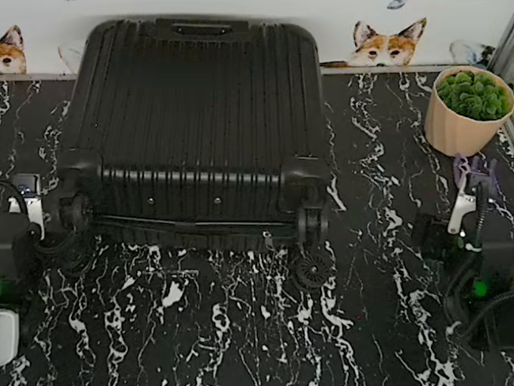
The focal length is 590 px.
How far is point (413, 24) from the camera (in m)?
1.212
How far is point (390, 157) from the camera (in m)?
1.104
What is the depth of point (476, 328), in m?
0.701
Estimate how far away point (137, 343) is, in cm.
88.5
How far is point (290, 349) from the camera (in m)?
0.875
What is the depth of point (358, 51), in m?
1.252
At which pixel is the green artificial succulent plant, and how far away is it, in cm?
(474, 95), 104.7 cm
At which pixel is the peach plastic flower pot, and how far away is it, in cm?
(454, 134), 103.9 cm
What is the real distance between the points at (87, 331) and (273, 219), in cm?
33.1
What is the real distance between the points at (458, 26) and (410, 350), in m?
0.677
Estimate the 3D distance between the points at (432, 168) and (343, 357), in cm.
40.3
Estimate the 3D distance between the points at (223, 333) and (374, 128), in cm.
50.2
